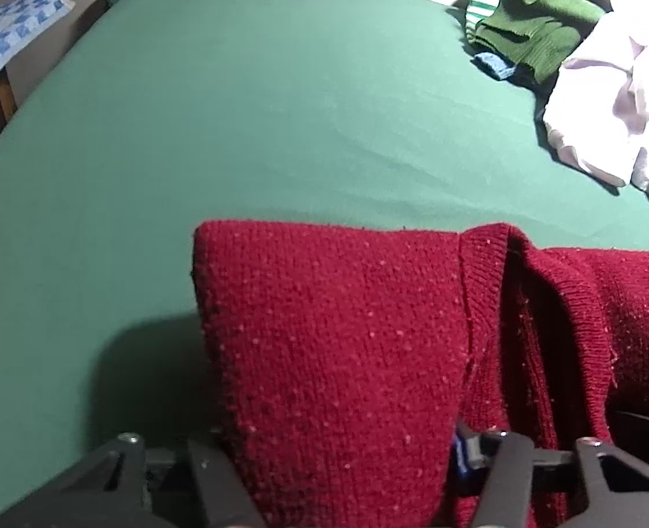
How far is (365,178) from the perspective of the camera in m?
0.282

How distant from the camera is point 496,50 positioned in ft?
1.389

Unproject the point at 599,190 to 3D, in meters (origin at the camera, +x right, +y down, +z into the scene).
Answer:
(0.251, -0.074, 0.340)

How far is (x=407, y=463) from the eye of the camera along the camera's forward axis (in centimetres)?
9.2

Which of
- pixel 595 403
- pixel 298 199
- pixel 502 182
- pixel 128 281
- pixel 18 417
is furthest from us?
pixel 502 182

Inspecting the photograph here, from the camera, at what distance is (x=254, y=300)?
10.4 cm

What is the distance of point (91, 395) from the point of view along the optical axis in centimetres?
17.7

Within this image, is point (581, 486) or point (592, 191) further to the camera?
point (592, 191)

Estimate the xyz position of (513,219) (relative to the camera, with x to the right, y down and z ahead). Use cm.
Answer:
(13.3, -3.4, 28.8)

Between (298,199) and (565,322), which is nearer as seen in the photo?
(565,322)

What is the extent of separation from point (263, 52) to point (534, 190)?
263 mm

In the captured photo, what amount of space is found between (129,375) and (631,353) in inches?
9.14

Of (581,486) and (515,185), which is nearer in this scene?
(581,486)

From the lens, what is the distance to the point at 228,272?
4.24 inches

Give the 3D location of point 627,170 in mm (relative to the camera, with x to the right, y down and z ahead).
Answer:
(288, -99, 338)

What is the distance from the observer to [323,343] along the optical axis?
10.0cm

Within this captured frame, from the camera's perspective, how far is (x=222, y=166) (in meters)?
0.268

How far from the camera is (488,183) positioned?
12.04 inches

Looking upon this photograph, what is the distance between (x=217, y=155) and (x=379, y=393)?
0.722 ft

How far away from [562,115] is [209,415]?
15.54 inches

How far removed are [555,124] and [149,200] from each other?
35.2 cm

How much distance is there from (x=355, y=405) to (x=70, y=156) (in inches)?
10.45

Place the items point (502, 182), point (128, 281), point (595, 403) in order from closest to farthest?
1. point (595, 403)
2. point (128, 281)
3. point (502, 182)
